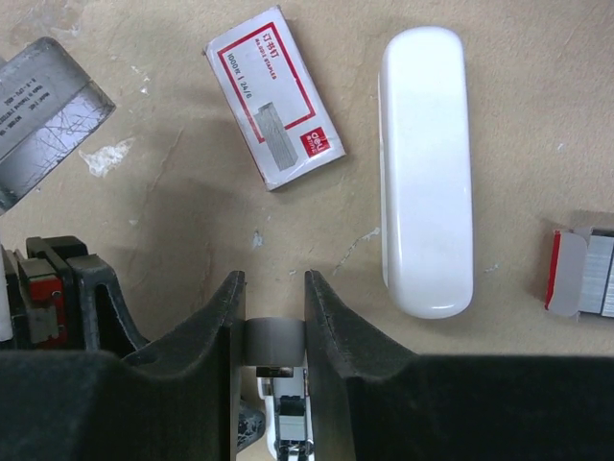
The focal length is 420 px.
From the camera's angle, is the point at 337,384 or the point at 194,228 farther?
the point at 194,228

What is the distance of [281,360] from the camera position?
5.10 inches

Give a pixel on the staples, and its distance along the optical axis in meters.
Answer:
[274,96], 0.176 meters

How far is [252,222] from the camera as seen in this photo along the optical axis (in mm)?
199

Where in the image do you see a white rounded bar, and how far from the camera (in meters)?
(427,173), 0.148 meters

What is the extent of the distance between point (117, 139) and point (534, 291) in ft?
0.684

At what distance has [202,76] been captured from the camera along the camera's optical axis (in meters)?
0.194

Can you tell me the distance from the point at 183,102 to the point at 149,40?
33 millimetres

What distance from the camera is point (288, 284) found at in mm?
201

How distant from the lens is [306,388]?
7.04 inches

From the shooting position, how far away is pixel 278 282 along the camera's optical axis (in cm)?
20.1

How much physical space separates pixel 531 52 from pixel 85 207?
218mm

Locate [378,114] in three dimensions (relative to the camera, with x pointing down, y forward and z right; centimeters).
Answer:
(-5.1, 18.9, 3.1)

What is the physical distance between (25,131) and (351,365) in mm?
90

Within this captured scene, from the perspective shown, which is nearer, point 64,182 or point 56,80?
point 56,80

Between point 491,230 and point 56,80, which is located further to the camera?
point 491,230

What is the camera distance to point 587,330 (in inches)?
7.54

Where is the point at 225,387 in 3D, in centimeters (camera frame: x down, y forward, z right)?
(3.2, 8.2, -1.6)

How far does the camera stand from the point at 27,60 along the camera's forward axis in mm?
94
